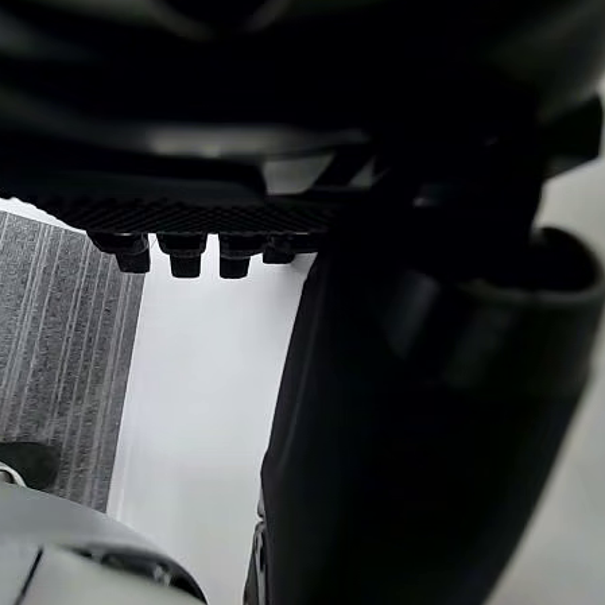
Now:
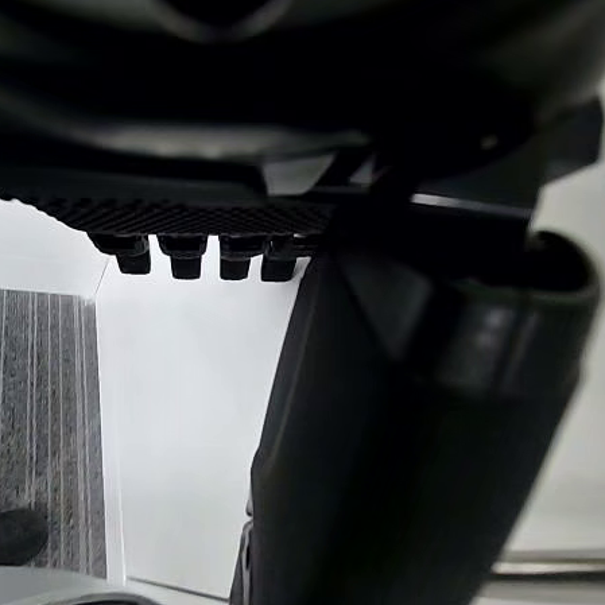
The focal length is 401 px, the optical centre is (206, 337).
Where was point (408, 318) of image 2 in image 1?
on the gripper
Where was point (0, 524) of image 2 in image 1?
[16, 452]
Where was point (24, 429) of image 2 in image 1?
[55, 369]
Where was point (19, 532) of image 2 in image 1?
[32, 464]
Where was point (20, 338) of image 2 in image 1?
[68, 281]
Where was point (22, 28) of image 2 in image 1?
on the gripper
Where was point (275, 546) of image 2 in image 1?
on the gripper
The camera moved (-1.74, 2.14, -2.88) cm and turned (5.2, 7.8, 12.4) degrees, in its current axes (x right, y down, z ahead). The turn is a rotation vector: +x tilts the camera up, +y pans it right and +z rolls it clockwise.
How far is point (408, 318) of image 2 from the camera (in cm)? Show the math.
Same point in image 1: it moves with the camera, so can't triangulate
Estimated depth ≈ 4.4 cm
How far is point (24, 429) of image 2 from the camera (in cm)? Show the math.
Same point in image 1: (55, 369)
Lens distortion: small
With the camera's turn undone = (55, 369) rotated by (-5.2, -7.8, -12.4) degrees = (2, 450)
Shift in x = 2 - 24 = -22 px
Pixels from centre = 2 - 206 = -204 px
Depth = (focal length × move right - pixels from centre × move ahead) / shift = (401 × (-1.74) - (-204) × (-2.88)) / (-22) = (-697.74 - 587.52) / (-22) = -1285.26 / (-22) = 58.4 cm
